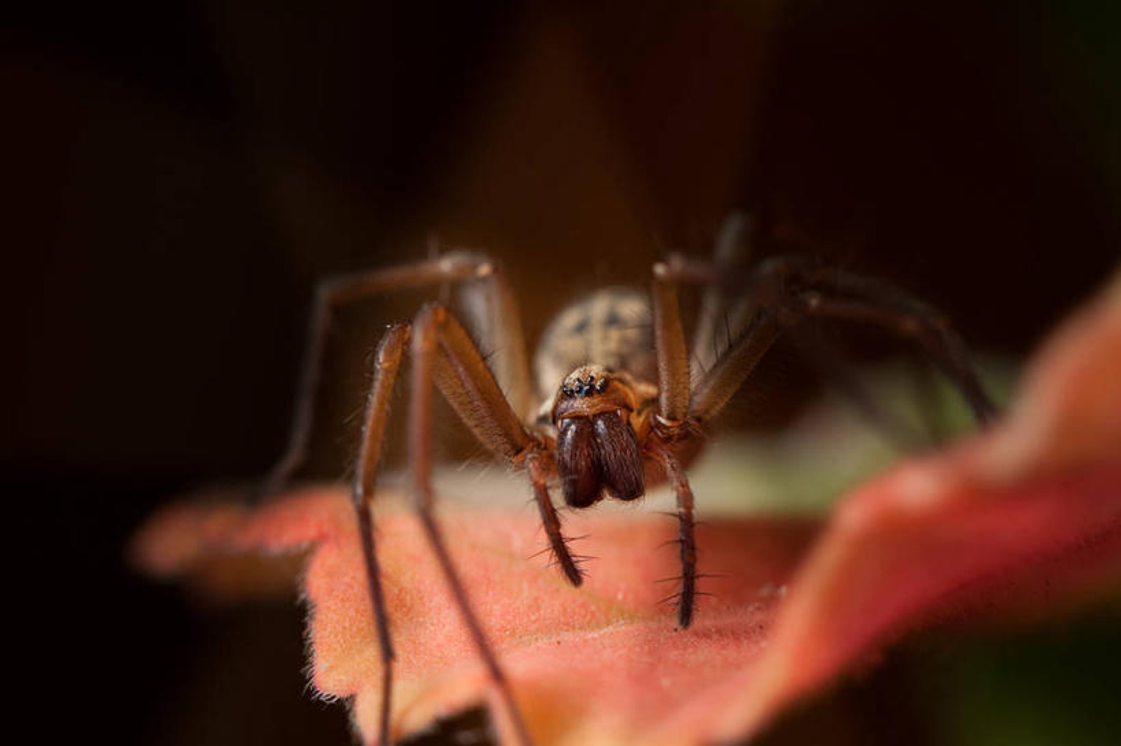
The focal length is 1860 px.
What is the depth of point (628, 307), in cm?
8.6
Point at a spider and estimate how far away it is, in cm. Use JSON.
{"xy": [587, 389], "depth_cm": 7.8}
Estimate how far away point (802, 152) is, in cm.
8.2
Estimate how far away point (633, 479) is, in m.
0.075
